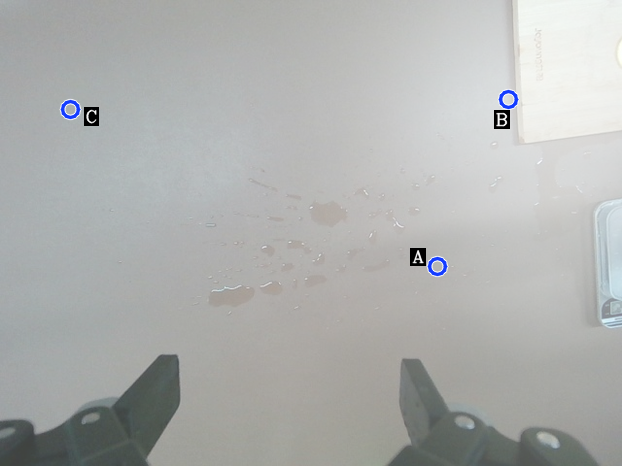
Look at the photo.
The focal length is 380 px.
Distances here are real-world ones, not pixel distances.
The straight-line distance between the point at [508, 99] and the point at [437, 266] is eleven inches.
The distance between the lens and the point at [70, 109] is twenty-one inches.
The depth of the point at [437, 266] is twenty-three inches.
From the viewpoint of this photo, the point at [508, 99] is twenty-two inches away.
